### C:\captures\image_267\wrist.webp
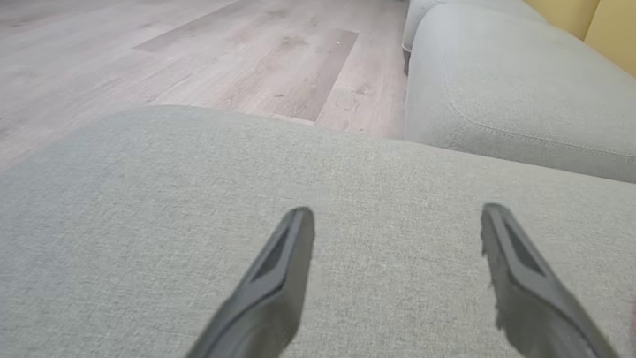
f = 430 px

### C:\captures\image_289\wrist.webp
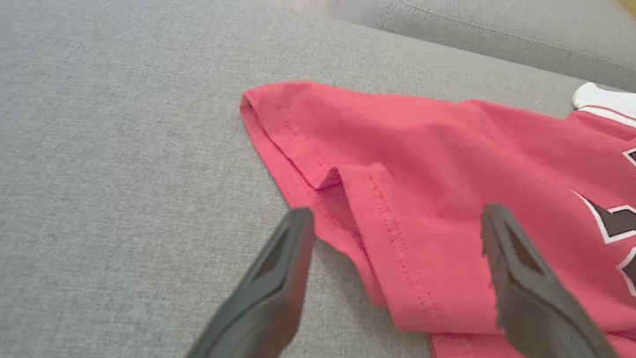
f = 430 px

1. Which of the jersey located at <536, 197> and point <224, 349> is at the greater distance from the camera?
Checking the jersey located at <536, 197> against point <224, 349>, the farther from the camera turns out to be the jersey located at <536, 197>.
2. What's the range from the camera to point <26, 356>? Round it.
As far as I can tell, point <26, 356> is 16 cm from the camera.
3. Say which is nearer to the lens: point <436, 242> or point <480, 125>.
Measured from the camera, the closer of point <436, 242> and point <480, 125> is point <436, 242>.
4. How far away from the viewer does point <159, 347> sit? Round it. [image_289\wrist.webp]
The camera is separated from point <159, 347> by 16 cm.
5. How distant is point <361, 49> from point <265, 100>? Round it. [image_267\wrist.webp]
Taking depth into account, point <265, 100> and point <361, 49> are 86 cm apart.
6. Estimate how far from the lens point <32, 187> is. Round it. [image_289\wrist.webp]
The depth of point <32, 187> is 20 cm.
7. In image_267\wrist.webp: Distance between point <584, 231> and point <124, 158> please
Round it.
Point <124, 158> lies at a distance from point <584, 231> of about 38 cm.
